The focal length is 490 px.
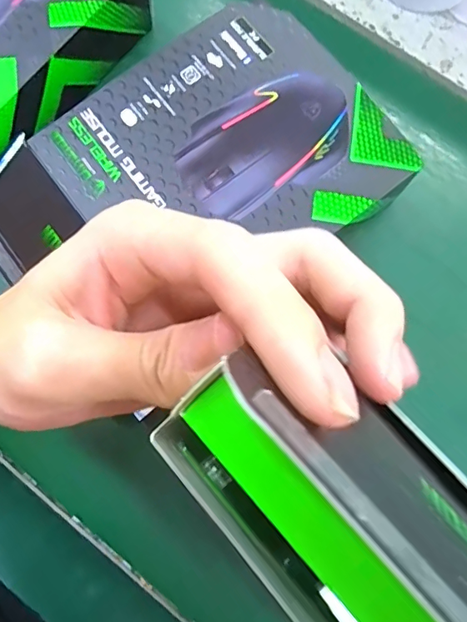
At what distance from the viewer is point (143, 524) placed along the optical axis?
11.88 inches

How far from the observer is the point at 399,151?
0.295m

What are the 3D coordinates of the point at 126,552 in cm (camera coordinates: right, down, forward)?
(-6.7, 14.9, 29.7)

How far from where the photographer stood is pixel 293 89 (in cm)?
29.3

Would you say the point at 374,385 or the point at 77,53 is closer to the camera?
the point at 374,385

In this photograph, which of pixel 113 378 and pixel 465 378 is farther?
pixel 465 378

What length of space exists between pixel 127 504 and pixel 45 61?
0.929 feet

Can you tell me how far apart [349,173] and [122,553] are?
0.268 m

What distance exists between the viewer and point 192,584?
0.295 meters

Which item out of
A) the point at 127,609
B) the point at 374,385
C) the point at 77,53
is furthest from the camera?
the point at 77,53

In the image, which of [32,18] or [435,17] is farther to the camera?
[435,17]

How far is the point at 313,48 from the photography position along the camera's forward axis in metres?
0.300

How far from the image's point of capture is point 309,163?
0.941 ft

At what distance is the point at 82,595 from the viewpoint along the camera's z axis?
279mm

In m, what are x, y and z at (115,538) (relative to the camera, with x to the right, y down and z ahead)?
(-0.074, 0.141, 0.298)

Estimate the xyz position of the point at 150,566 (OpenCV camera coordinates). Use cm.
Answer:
(-5.2, 15.7, 29.6)

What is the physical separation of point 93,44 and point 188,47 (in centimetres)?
7.5

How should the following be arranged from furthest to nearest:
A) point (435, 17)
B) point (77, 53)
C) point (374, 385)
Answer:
point (435, 17), point (77, 53), point (374, 385)

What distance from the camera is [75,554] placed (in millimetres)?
286

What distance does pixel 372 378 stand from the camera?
0.368 feet

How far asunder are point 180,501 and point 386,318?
0.234 metres

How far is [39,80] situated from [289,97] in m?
0.158

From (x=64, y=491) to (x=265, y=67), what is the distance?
0.290m
